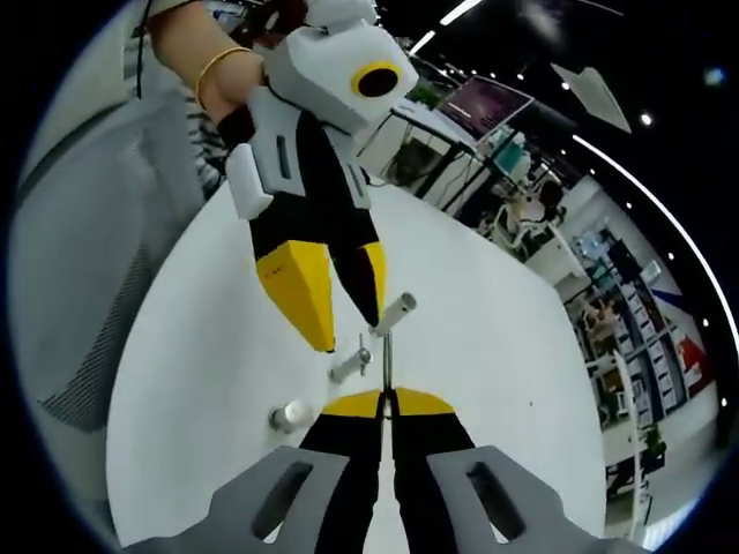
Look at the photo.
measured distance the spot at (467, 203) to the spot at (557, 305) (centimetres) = 159.3
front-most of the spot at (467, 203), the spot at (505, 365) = spot at (505, 365)
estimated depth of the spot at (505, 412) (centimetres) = 30.8
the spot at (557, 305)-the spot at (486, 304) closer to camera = spot at (486, 304)
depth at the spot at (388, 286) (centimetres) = 33.4
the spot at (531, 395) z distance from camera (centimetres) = 36.8
